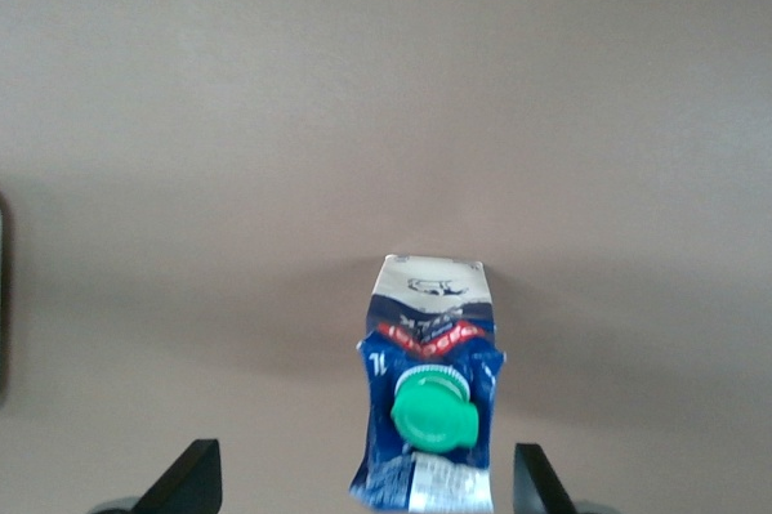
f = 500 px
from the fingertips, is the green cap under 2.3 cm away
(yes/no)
no

